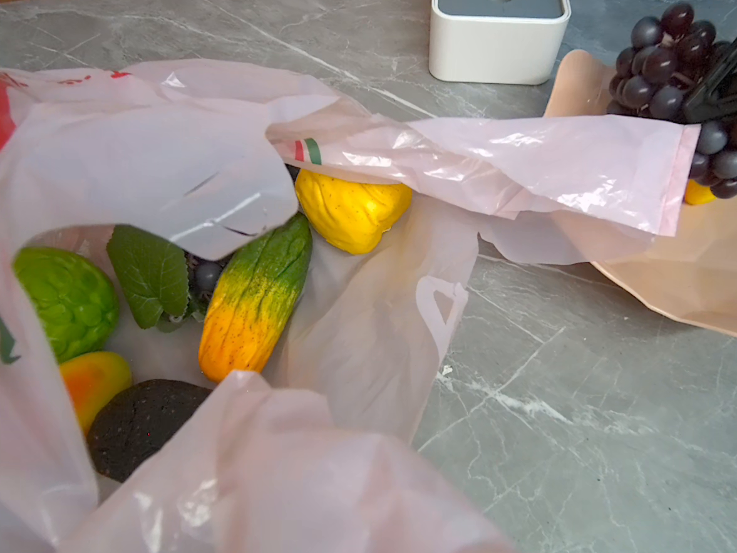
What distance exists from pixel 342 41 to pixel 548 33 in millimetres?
211

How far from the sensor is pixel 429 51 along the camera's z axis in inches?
16.10

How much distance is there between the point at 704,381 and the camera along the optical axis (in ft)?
0.858

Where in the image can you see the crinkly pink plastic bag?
(133, 133)

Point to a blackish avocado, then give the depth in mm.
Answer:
(139, 423), 243 mm

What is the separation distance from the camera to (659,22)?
276 mm

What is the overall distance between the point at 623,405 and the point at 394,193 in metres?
0.202

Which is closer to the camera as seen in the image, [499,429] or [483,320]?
[499,429]

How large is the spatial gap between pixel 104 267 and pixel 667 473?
402mm

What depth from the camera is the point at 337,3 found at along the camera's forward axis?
0.492 m

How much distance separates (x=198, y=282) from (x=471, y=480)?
0.209 metres

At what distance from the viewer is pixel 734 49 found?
0.230 metres

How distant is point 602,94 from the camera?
0.317 m

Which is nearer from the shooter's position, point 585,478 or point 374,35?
point 585,478

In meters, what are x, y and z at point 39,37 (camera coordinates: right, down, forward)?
(-0.341, -0.233, 0.487)

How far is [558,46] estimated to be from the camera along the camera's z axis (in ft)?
1.208

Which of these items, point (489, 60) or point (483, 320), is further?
point (489, 60)

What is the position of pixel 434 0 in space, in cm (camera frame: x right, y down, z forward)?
(6.2, -23.3, 38.3)

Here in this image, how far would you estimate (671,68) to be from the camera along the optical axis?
0.261 meters
